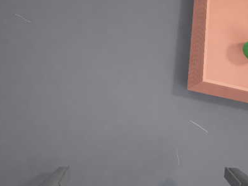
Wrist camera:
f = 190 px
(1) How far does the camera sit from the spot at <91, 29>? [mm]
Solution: I'd say 176 mm.
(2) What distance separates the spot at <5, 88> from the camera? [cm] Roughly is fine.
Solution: About 15 cm from the camera.
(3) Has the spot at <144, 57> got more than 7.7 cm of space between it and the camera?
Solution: yes
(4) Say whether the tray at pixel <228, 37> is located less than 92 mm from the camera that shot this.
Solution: no
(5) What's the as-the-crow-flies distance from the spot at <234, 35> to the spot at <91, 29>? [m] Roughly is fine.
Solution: Looks like 0.15 m.
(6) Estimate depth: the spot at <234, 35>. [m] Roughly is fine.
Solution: Depth: 0.20 m.
